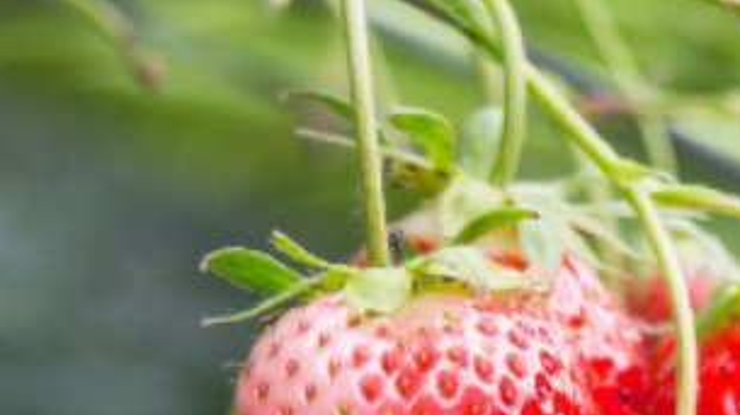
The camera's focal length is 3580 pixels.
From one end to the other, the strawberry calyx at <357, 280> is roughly 3.4 cm.
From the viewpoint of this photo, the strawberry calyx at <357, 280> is 35.6 cm away.
